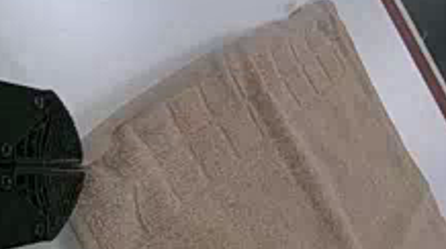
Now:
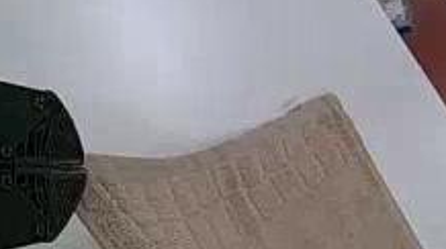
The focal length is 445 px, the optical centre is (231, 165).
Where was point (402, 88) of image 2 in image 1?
[351, 0]
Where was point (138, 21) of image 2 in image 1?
out of view
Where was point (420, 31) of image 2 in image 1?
out of view
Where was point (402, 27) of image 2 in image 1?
out of view
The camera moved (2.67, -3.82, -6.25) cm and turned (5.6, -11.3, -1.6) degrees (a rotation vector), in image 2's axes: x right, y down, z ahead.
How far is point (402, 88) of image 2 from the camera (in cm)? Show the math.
Match in image 1: (351, 0)
Lens distortion: small
Corrected for the turn = (351, 0) rotated by (-5.6, 11.3, 1.6) degrees = (451, 42)
Disparity in x = 451 - 402 = 49 px
Pixels from centre = 451 - 231 = 220 px
Depth = (focal length × move right - pixels from centre × move ahead) / disparity = (445 × 2.67 - 220 × (-6.25)) / 49 = (1188.15 - (-1375)) / 49 = 2563.15 / 49 = 52.3 cm
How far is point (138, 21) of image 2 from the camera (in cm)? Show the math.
Match in image 1: out of view, so can't triangulate
Depth by eye ≈ 36.7 cm
